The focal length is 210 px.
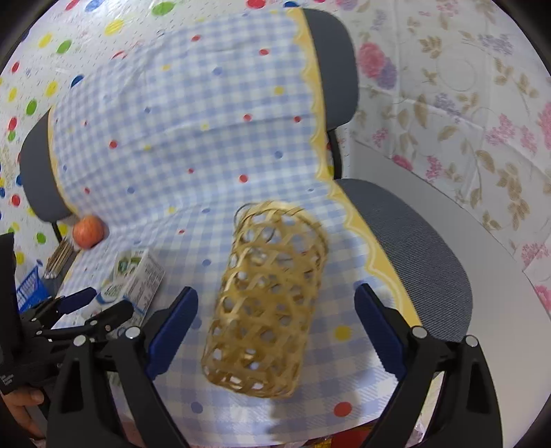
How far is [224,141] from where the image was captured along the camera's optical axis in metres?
0.33

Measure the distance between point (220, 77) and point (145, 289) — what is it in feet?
1.06

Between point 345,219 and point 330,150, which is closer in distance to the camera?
point 345,219

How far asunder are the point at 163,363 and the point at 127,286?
15.0 cm

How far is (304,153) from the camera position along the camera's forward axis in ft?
1.19

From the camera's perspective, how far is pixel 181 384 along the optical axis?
140 millimetres

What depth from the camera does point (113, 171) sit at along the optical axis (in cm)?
29.9

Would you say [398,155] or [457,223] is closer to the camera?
[457,223]

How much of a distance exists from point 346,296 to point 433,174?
399 mm

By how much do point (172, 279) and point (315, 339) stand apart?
0.17 m

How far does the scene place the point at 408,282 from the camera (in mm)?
183

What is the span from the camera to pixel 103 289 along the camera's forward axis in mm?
184

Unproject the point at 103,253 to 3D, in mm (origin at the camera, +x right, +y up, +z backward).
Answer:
(-322, -39, -302)

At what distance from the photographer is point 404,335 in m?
0.07

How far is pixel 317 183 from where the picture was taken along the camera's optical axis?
1.180ft

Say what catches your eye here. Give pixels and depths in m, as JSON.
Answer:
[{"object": "woven bamboo basket", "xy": [269, 303], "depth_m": 0.121}]

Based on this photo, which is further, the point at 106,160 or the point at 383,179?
the point at 383,179

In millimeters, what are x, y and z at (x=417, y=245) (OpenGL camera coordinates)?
(171, -15, -214)
